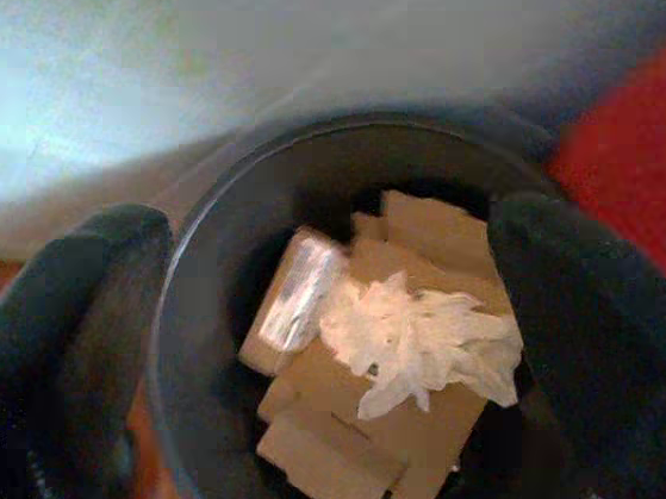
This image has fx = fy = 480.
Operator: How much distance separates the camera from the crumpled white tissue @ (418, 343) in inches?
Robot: The crumpled white tissue @ (418, 343) sits 15 inches from the camera.
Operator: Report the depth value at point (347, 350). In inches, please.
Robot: The z-distance from the camera to point (347, 350) is 15 inches.
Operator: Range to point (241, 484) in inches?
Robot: By my estimate, point (241, 484) is 12 inches from the camera.
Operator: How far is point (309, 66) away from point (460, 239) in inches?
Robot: Measured point to point, point (309, 66) and point (460, 239) are 7 inches apart.
